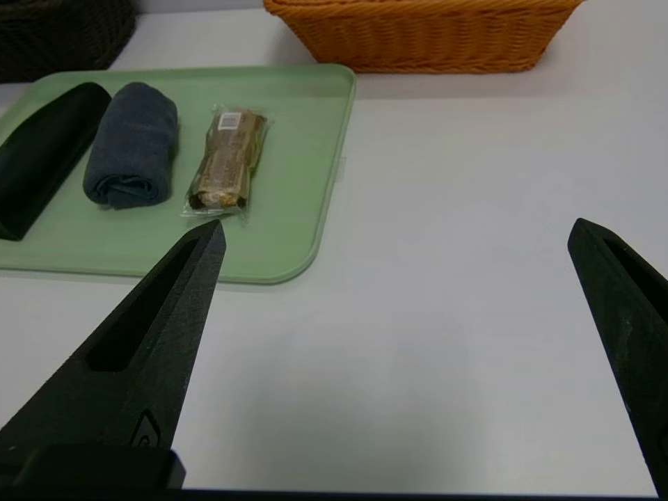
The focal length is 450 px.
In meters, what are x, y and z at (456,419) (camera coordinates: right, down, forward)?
(0.068, 0.095, 0.248)

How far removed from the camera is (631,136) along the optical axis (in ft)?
1.184

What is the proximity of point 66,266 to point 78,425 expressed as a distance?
0.346 meters

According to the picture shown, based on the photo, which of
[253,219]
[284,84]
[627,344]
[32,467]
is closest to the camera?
[32,467]

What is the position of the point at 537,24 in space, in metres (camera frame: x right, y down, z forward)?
(0.174, -0.194, 0.377)

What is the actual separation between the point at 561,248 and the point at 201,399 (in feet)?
0.846

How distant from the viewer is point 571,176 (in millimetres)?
344

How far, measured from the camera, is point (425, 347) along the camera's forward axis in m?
0.277

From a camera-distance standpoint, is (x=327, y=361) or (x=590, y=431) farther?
(x=327, y=361)

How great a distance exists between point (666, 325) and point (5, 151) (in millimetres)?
490

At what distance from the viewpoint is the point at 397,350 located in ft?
0.916

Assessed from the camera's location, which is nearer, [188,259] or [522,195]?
[188,259]

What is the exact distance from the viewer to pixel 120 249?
0.366 metres

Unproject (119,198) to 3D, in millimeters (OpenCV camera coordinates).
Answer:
(-177, -43, 382)

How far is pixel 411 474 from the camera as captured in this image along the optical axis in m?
0.235

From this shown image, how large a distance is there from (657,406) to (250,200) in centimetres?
33.3

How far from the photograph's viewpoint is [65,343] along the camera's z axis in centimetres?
32.0

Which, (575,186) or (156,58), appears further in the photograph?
(156,58)

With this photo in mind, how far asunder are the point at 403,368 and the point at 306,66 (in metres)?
0.335

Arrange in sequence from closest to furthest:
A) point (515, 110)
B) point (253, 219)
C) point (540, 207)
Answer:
point (540, 207)
point (253, 219)
point (515, 110)

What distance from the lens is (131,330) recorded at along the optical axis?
0.084 metres

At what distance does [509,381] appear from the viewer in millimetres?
256

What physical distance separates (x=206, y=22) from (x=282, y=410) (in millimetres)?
520
